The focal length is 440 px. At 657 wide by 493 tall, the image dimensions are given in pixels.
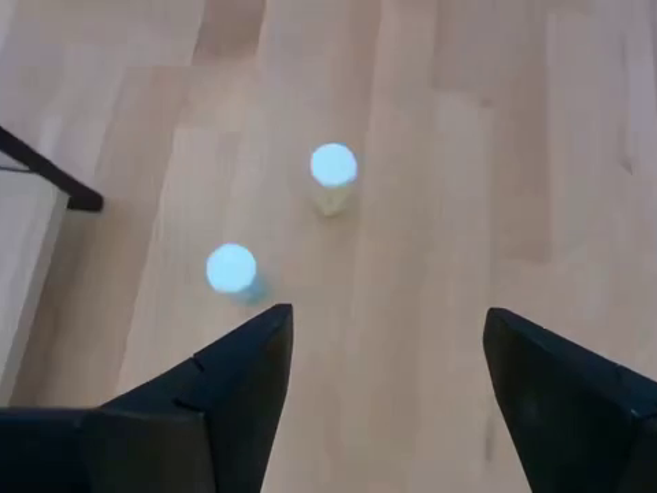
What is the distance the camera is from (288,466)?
0.27 metres

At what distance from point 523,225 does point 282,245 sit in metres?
0.18

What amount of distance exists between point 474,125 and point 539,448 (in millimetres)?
302

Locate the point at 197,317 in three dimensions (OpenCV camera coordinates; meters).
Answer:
(-0.086, 0.047, 0.296)

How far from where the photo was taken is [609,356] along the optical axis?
0.967 ft

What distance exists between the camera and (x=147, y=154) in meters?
0.33

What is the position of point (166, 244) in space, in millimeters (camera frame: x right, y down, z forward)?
(-111, -1, 309)

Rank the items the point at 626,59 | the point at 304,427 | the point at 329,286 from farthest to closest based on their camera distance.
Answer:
the point at 626,59 > the point at 329,286 > the point at 304,427

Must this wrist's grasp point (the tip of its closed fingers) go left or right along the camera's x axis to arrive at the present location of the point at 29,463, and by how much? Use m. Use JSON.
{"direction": "left", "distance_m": 0.040}

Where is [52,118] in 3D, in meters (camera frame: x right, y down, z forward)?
(-0.201, -0.093, 0.331)

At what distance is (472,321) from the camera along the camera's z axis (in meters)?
0.30

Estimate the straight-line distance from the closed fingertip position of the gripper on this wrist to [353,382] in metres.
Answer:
0.19

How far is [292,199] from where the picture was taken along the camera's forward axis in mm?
320

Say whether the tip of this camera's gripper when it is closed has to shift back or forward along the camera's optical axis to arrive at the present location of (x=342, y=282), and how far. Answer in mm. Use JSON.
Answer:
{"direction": "forward", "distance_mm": 196}

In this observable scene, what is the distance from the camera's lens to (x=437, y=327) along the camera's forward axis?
298mm

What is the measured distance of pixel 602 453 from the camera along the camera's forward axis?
0.06m

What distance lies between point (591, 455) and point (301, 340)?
0.786 feet

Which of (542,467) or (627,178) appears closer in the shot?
(542,467)

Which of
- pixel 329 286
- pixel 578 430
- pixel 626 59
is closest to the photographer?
pixel 578 430

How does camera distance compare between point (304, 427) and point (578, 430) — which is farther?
point (304, 427)

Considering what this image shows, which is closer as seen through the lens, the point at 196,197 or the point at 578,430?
the point at 578,430

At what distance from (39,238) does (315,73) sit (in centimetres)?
22.2

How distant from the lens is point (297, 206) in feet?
1.04

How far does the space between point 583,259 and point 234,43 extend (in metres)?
0.31

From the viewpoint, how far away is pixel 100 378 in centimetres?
28.4

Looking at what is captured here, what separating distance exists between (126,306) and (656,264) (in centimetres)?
37.6

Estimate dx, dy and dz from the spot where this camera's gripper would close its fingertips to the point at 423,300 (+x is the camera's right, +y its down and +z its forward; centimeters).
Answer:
(5.0, 1.7, 19.4)
